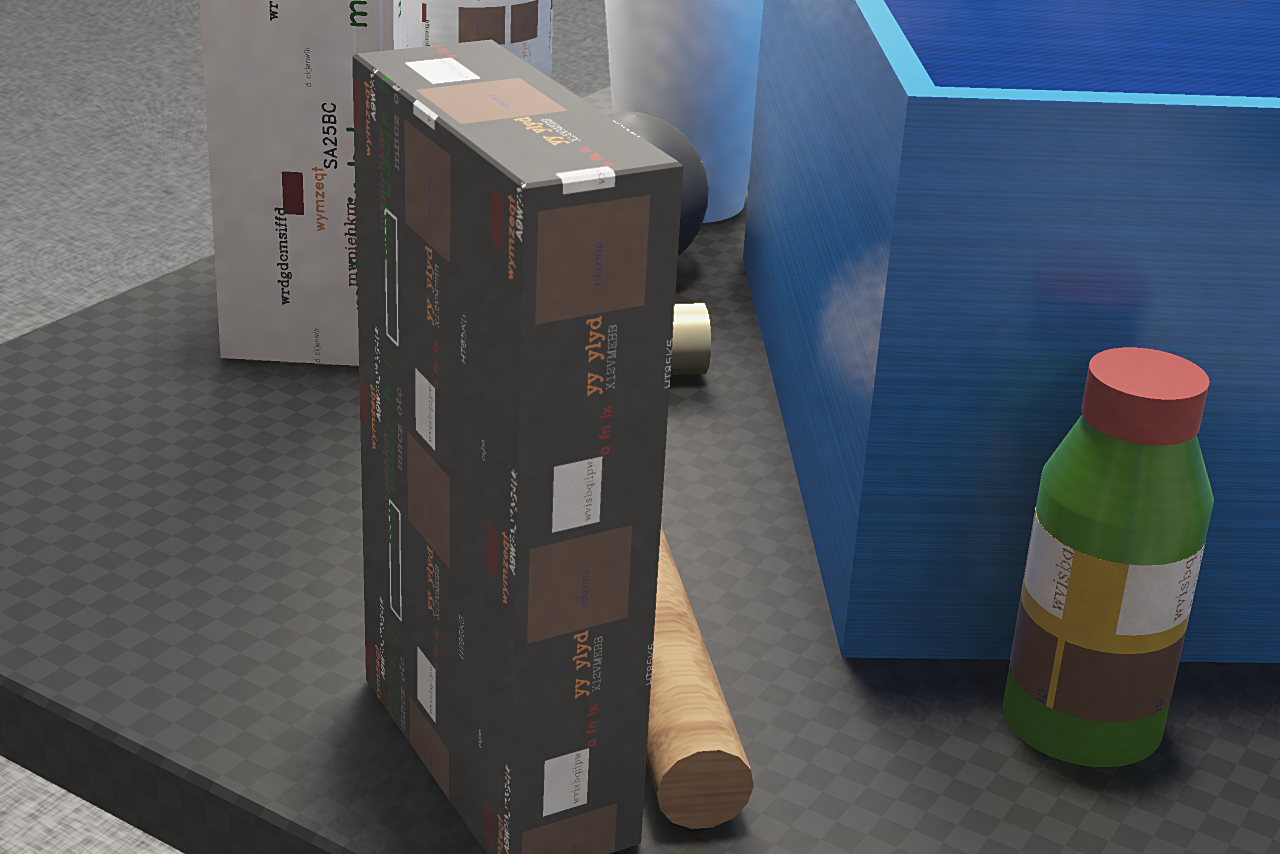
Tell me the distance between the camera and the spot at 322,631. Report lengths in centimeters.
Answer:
55.5 cm
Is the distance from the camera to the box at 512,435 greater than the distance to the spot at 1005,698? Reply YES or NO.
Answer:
NO
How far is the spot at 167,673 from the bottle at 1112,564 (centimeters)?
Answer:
25.9 cm
